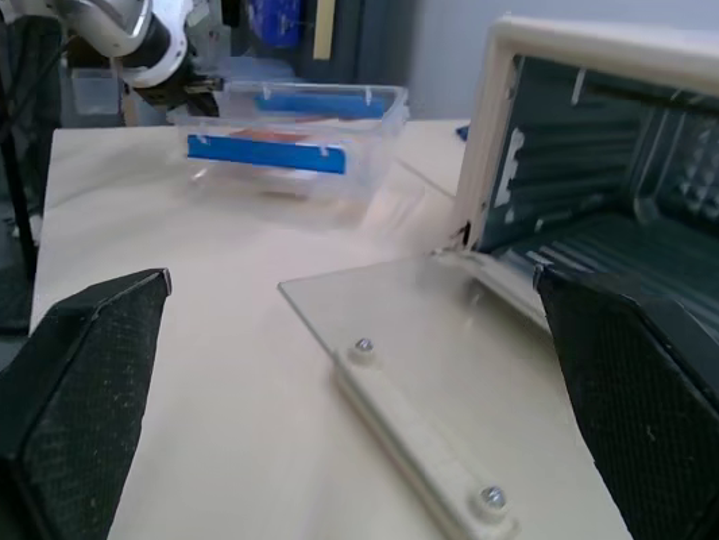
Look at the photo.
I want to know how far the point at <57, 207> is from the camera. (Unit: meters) About 0.443m from the camera.
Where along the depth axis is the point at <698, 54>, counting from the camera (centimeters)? Somewhere near 23.4cm.
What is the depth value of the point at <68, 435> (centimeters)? Around 6.2cm.
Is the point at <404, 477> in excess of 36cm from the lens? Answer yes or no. no
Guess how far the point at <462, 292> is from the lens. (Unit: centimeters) Maybe 40.7cm.
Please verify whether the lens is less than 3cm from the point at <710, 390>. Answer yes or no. no
